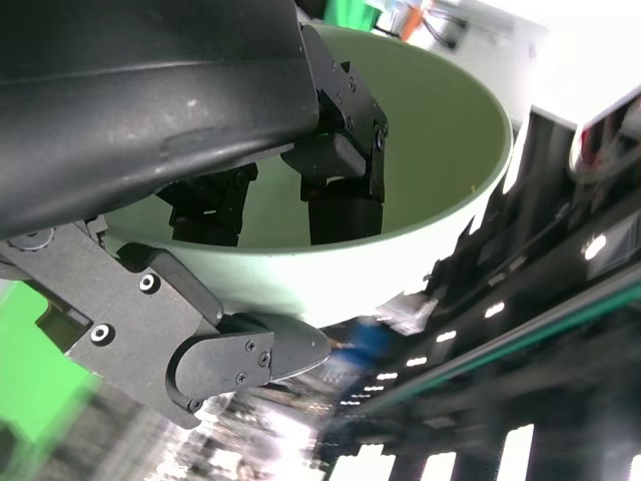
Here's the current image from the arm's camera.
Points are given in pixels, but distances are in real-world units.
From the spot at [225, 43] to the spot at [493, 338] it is five hundred forty-three centimetres.
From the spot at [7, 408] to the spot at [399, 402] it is five hundred eighty-eight centimetres.
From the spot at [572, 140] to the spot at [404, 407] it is four hundred twenty-five centimetres.
